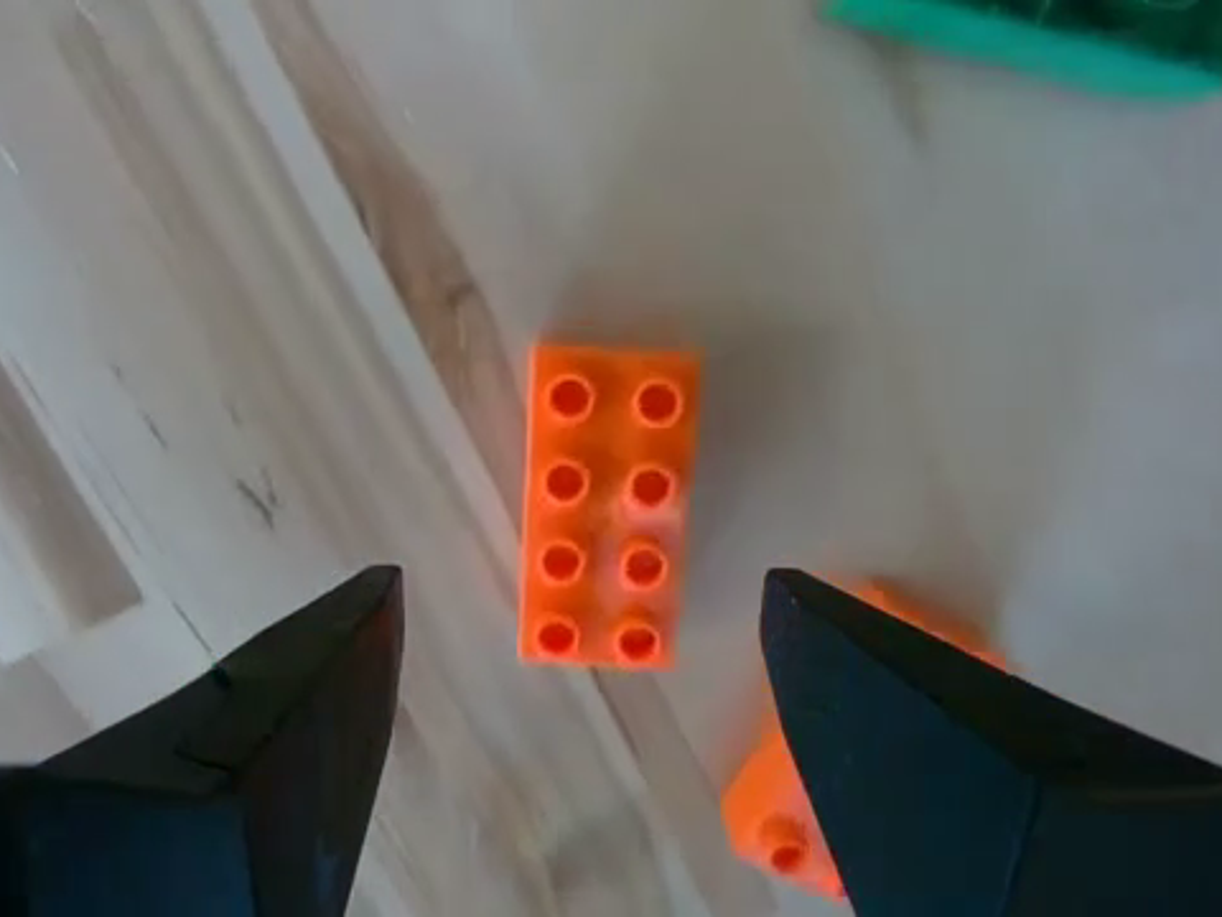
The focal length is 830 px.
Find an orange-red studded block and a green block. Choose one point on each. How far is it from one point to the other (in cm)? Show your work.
Orange-red studded block: pixel (609, 396), depth ≈ 15.5 cm
Green block: pixel (1118, 47), depth ≈ 13.5 cm
Offset across the image ≈ 10.0 cm
Depth offset = 15.5 - 13.5 = 2.0 cm
Straight-line distance = √(offset across the image² + depth offset²) = √(10.0² + 2.0²) = 10.2 cm
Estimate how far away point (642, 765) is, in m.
0.199
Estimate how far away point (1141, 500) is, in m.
0.176
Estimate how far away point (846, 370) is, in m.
0.173
